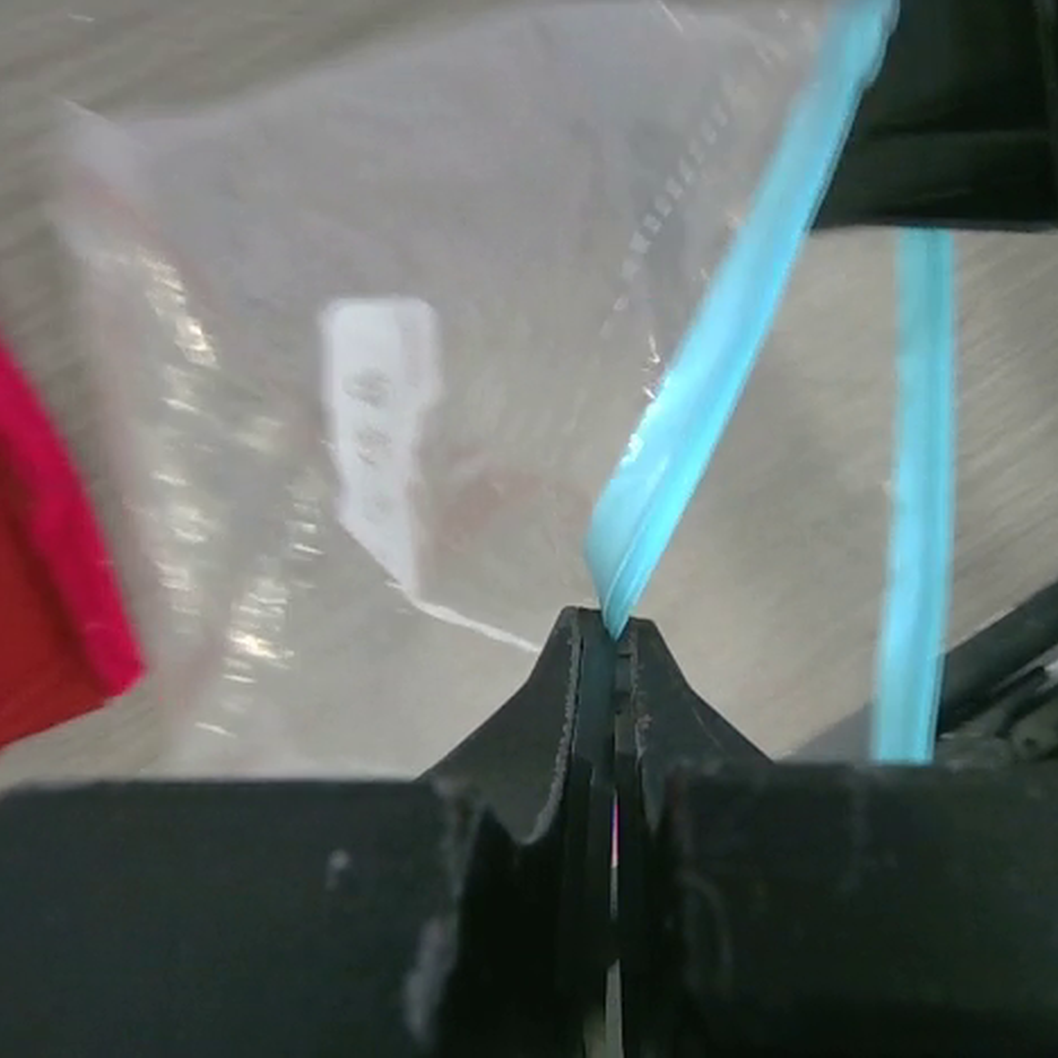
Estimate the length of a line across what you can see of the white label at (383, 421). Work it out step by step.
Actual span ≈ 12.3 cm
Opposite edges: (380, 298), (389, 576)
Span in pixels = √((389 - 380)² + (576 - 298)²) = 278 px
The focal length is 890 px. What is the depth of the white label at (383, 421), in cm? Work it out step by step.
Depth = focal length · actual span / span in pixels = 890 · 12.3 / 278 = 39.4 cm
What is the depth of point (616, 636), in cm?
13.3
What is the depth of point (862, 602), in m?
0.456
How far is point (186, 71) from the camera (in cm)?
35.9
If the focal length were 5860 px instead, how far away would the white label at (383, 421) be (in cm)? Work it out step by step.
Depth = focal length · actual span / span in pixels = 5860 · 12.3 / 278 = 259.3 cm
